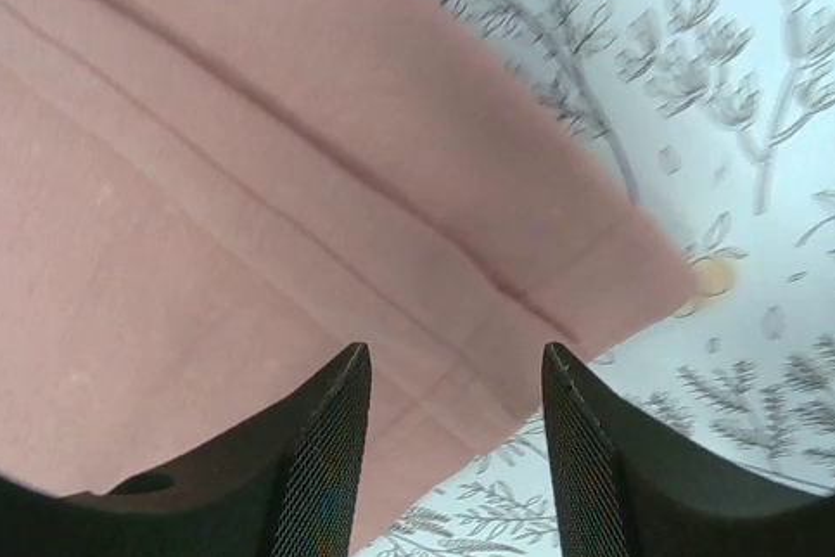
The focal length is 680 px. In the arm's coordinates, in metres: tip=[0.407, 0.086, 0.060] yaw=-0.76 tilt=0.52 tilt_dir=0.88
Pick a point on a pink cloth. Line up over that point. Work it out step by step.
Pink cloth: pixel (211, 156)
Spot straight below the gripper: (462, 283)
Gap right in the picture ≈ -0.067 m
Gap up in the picture ≈ 0.036 m
Picture right, in the arm's axes = (cos(yaw), sin(yaw)) = (cos(-0.76), sin(-0.76)) = (0.725, -0.689)
Picture up, in the arm's axes = (-sin(yaw), cos(yaw)) = (0.689, 0.725)
Move = gap right * picture right + gap up * picture up = -0.067 * (0.725, -0.689) + 0.036 * (0.689, 0.725) = (-0.024, 0.072) m
Target = tip + move = (0.407, 0.086) + (-0.024, 0.072) = (0.383, 0.158) m
Distance to move = sqrt((-0.024)^2 + 0.072^2) = 0.076 m
Lined up to begin with (within 0.02 m)? 0.076 >= 0.02, so no
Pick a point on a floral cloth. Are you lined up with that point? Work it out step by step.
Floral cloth: pixel (768, 28)
Spot straight below the gripper: (462, 283)
Gap right in the picture ≈ 0.075 m
Gap up in the picture ≈ 0.068 m
Picture right, in the arm's axes = (cos(yaw), sin(yaw)) = (cos(-0.76), sin(-0.76)) = (0.725, -0.689)
Picture up, in the arm's axes = (-sin(yaw), cos(yaw)) = (0.689, 0.725)
Move = gap right * picture right + gap up * picture up = 0.075 * (0.725, -0.689) + 0.068 * (0.689, 0.725) = (0.101, -0.002) m
Target = tip + move = (0.407, 0.086) + (0.101, -0.002) = (0.508, 0.084) m
Distance to move = sqrt(0.101^2 + (-0.002)^2) = 0.101 m
Lined up (within 0.02 m)? 0.101 >= 0.02, so no
